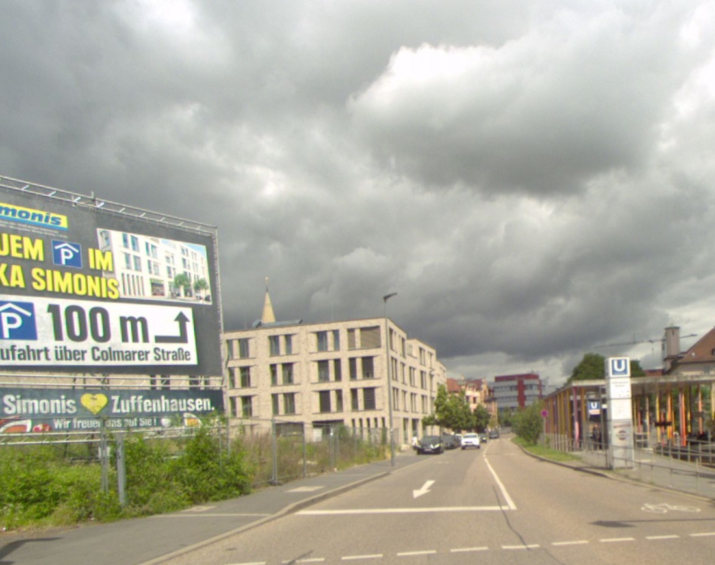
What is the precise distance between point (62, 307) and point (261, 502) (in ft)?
21.1

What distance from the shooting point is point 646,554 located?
21.6 feet

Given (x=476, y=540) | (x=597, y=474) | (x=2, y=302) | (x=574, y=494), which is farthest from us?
(x=597, y=474)

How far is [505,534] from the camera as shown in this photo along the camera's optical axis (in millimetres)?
8646

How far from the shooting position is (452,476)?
20.7 m

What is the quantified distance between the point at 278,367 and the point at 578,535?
6419cm

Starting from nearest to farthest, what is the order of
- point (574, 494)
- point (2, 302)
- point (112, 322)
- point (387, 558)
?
point (387, 558) → point (574, 494) → point (2, 302) → point (112, 322)

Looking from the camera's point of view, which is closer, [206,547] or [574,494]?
[206,547]

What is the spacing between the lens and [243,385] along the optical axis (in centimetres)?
7250

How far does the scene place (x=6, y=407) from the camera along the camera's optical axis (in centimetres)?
1486

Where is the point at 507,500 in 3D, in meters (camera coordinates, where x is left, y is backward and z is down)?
(-3.49, -12.96, 5.01)

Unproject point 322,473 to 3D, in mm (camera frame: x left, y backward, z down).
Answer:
(1334, -22676, 7257)

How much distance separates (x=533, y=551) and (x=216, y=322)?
12.8 meters

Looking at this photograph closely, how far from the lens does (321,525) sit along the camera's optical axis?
10.7 m

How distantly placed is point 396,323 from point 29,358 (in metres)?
55.7

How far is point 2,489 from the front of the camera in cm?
1266

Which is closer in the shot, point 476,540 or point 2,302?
point 476,540

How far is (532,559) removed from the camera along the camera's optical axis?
22.3 feet

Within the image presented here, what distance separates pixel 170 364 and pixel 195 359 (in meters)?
0.67

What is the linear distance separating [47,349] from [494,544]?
1185 centimetres

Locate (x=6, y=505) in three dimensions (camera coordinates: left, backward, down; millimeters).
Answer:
(6462, -12171, 4282)

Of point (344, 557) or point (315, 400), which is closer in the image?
point (344, 557)

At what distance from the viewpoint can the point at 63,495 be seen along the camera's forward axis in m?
12.0
